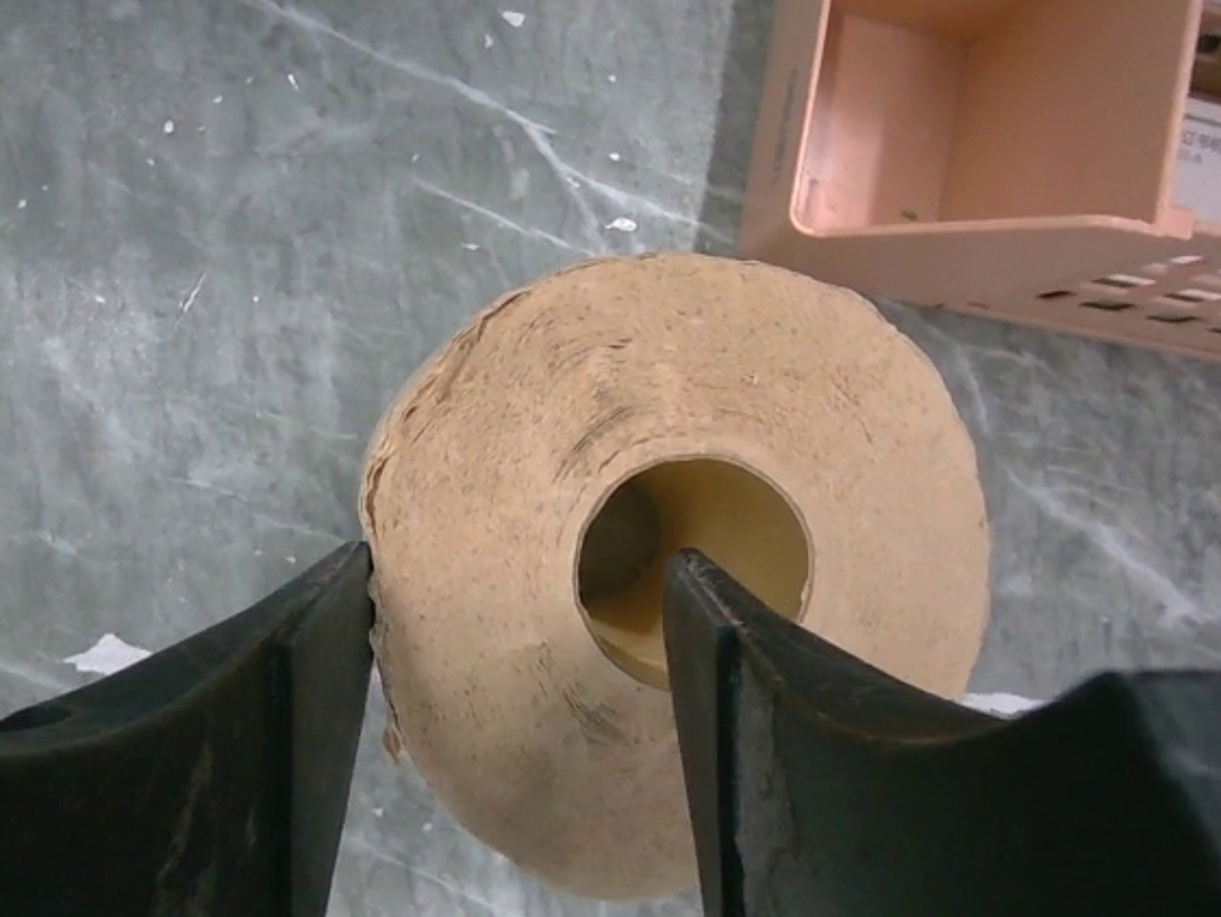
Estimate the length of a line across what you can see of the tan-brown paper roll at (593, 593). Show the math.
Actual span ~ 11.1 cm
Edge pixels: (393, 737), (923, 357)
Span in pixels = sqrt((923 - 393)**2 + (737 - 357)**2) = 652 px
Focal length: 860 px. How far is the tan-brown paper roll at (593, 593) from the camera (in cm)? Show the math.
Depth = focal length * actual span / span in pixels = 860 * 11.1 / 652 = 14.6 cm
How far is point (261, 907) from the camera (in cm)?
8.5
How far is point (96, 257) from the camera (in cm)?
23.4
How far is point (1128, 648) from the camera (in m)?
0.270
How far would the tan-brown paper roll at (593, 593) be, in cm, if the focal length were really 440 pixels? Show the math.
Depth = focal length * actual span / span in pixels = 440 * 11.1 / 652 = 7.5 cm
